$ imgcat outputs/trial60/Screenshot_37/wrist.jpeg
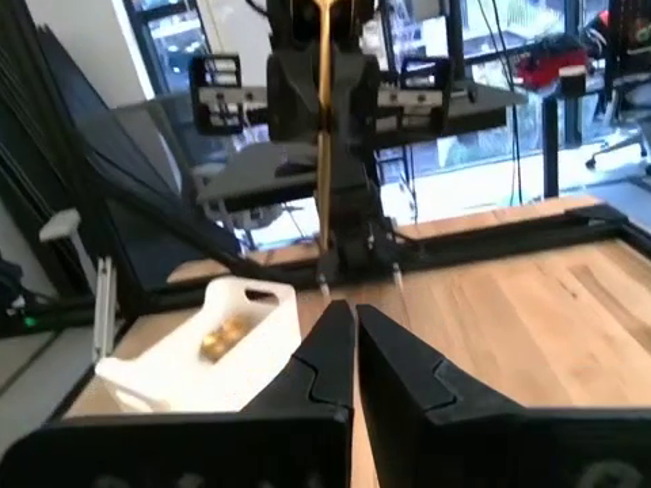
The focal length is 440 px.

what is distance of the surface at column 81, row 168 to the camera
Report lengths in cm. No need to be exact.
60

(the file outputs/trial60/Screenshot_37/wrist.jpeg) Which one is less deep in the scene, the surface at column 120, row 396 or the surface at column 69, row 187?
surface at column 120, row 396

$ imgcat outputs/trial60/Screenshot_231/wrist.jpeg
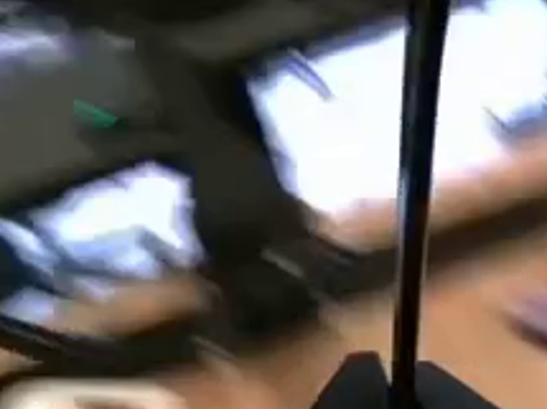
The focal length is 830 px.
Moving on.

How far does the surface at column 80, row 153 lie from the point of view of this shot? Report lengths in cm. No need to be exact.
110

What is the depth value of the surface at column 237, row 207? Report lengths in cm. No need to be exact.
68

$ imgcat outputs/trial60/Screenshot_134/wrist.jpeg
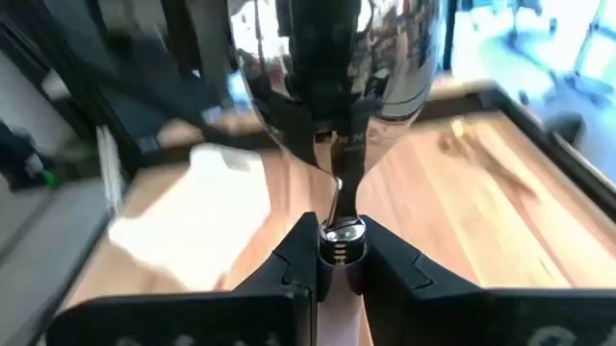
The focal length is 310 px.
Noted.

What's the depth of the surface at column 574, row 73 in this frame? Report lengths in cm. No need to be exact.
212

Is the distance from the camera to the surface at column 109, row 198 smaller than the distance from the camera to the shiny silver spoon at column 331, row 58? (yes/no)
no

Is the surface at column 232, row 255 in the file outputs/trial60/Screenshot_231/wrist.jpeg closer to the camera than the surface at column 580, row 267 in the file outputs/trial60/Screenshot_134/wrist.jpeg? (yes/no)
no

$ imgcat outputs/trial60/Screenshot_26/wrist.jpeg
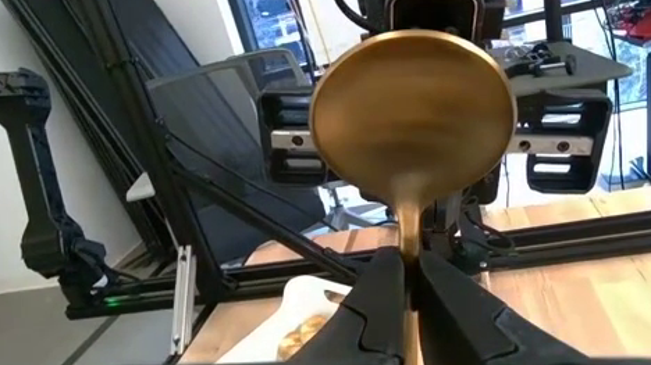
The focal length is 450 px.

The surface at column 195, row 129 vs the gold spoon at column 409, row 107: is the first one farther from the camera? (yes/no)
yes

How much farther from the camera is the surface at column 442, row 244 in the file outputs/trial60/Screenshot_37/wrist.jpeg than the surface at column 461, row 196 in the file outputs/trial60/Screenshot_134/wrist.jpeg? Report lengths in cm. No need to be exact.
23

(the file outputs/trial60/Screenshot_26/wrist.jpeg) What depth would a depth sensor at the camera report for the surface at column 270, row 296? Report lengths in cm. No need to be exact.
70

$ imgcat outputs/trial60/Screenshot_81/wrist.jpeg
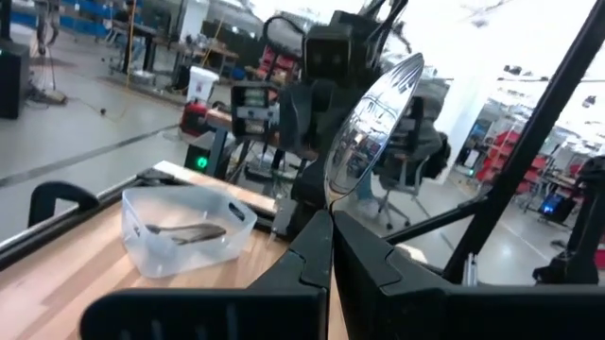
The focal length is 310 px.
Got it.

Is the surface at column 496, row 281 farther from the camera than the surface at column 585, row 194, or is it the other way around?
surface at column 496, row 281

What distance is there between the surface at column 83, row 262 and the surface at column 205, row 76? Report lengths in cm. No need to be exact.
472

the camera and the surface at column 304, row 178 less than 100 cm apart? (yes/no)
yes

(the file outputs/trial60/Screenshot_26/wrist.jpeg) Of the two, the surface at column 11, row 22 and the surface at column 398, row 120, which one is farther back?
surface at column 11, row 22

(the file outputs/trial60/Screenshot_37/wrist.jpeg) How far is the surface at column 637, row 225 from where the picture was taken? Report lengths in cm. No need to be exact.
60

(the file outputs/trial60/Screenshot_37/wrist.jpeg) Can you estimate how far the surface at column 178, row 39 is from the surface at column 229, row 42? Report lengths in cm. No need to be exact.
56

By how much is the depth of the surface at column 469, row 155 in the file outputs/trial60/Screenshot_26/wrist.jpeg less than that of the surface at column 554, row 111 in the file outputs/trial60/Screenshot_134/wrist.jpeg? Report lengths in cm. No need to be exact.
181

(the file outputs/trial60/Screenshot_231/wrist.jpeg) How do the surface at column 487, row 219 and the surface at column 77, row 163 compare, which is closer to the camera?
surface at column 487, row 219

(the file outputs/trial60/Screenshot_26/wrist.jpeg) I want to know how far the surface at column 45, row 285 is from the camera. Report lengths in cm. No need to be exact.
307

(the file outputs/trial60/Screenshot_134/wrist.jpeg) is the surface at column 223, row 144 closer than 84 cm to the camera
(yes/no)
yes

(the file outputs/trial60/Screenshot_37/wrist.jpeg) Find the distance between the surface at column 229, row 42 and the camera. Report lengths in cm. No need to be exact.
293

